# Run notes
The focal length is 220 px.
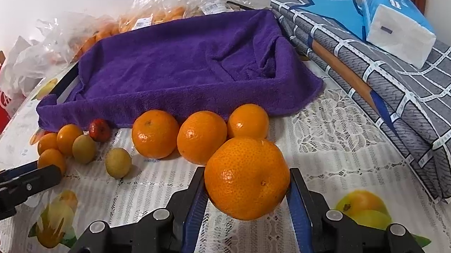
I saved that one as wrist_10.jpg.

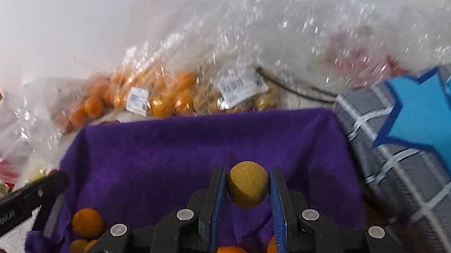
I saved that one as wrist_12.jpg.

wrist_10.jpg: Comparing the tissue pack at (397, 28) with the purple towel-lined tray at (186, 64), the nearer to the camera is the tissue pack.
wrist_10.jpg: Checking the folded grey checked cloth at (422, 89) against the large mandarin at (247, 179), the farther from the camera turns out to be the folded grey checked cloth.
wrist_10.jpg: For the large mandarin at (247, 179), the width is 0.041 m.
